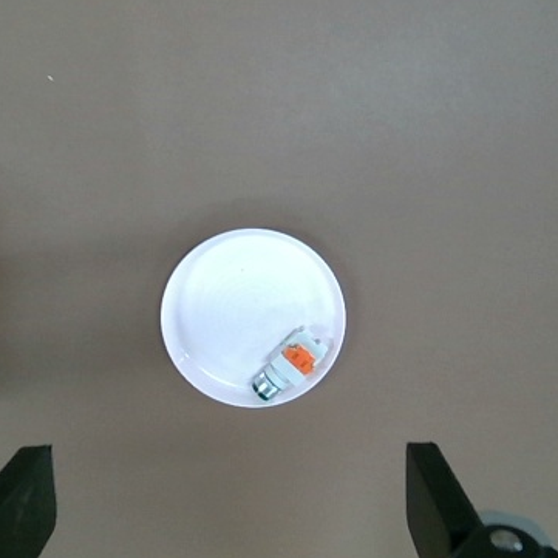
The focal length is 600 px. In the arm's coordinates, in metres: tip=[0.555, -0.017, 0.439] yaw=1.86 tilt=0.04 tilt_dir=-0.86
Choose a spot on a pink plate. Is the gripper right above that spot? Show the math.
Pink plate: pixel (252, 316)
Spot straight below the gripper: (271, 237)
Gap right in the image: about -0.020 m
Gap up in the image: about -0.082 m
Image right, in the arm's axes = (cos(yaw), sin(yaw)) = (cos(1.86), sin(1.86)) = (-0.285, 0.958)
Image up, in the arm's axes = (-sin(yaw), cos(yaw)) = (-0.958, -0.285)
Move = gap right * image right + gap up * image up = -0.020 * (-0.285, 0.958) + (-0.082) * (-0.958, -0.285) = (0.084, 0.004) m
New position = tip + move = (0.555, -0.017) + (0.084, 0.004) = (0.639, -0.013) m
Length of the move = sqrt(0.084^2 + 0.004^2) = 0.084 m
Lined up (within 0.02 m)? 0.084 >= 0.02, so no
